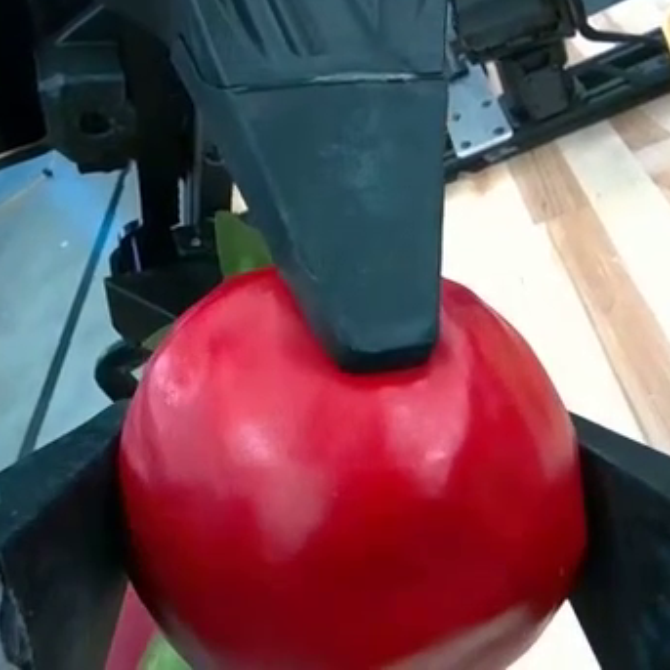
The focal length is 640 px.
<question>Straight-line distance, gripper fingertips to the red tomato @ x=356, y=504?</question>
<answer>4.2 cm.</answer>
